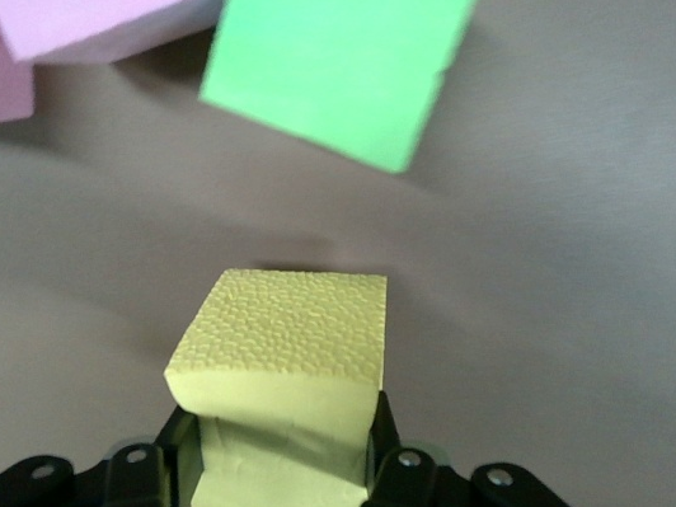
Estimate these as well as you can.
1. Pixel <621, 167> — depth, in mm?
Around 198 millimetres.
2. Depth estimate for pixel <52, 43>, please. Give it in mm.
Around 127 millimetres.
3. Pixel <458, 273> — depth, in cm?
Around 21.3 centimetres.
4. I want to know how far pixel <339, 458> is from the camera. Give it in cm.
Around 14.0 centimetres.
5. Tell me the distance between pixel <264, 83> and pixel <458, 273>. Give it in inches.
Around 4.8 inches.
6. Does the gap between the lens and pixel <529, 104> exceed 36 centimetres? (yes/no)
No.
